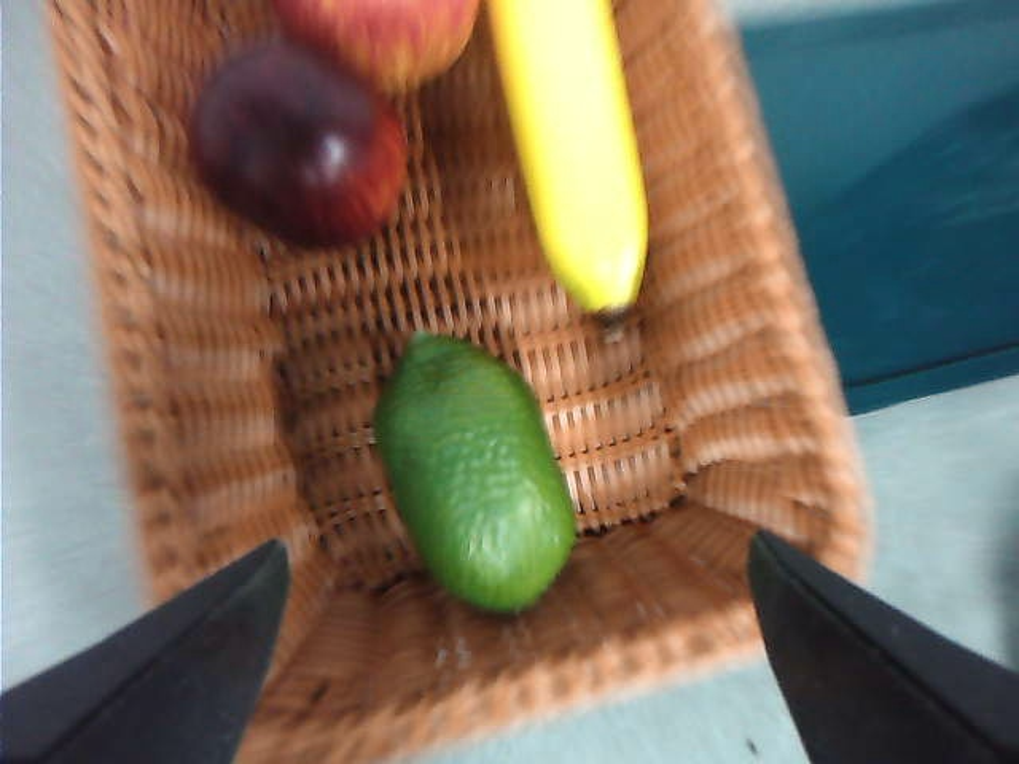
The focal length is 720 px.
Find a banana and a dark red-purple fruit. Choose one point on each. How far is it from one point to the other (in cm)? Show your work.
Banana: at (570, 150), depth ≈ 23.6 cm
Dark red-purple fruit: at (298, 140), depth ≈ 20.4 cm
Offset in the image plane ≈ 7.9 cm
Depth offset = 23.6 - 20.4 = 3.2 cm
Total distance = √(offset in the image plane² + depth offset²) = √(7.9² + 3.2²) = 8.5 cm
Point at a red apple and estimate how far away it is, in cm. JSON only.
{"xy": [382, 31], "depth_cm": 21.6}
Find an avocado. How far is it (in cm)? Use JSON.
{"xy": [473, 470], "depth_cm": 20.3}
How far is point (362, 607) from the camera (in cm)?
24.1
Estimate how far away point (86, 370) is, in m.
0.255
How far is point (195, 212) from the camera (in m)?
0.226
